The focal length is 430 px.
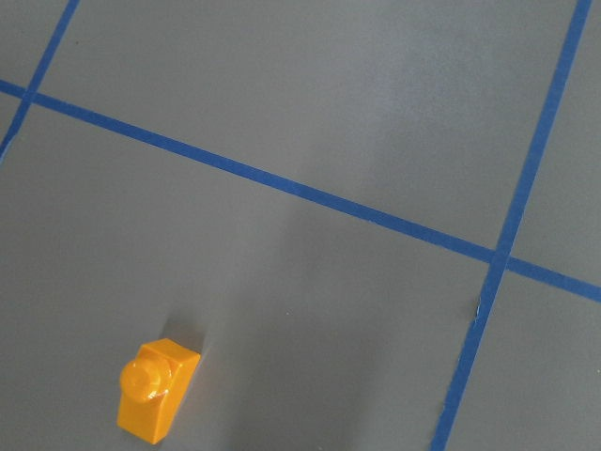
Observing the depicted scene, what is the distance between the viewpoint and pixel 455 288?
1.008ft

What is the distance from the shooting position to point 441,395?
29.9cm

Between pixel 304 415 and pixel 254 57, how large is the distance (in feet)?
0.907

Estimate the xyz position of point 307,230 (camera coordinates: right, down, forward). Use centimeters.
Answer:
(0.4, 0.5, 32.6)

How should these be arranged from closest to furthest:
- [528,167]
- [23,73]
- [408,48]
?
[528,167], [408,48], [23,73]

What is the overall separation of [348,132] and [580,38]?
0.186 meters

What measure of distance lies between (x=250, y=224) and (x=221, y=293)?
0.057 metres

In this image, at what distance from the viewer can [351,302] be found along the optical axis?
31.4 cm

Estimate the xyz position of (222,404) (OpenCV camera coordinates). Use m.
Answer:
(-0.058, 0.131, 0.315)

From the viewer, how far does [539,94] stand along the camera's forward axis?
1.049 ft

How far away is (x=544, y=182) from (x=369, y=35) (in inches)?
6.78

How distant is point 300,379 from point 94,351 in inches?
6.29

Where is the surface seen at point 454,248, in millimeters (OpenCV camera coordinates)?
(110, 18, 311)

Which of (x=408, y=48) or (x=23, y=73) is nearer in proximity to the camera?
(x=408, y=48)

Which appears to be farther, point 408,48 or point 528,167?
point 408,48

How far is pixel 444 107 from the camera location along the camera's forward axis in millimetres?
327

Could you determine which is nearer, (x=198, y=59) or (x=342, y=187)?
(x=342, y=187)

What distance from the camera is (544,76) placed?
0.321 meters

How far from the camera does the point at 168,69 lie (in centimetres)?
35.9

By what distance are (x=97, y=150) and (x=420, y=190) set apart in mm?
260

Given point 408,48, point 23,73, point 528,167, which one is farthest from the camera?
point 23,73

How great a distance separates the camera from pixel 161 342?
0.313 meters

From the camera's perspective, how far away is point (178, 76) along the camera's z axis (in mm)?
356
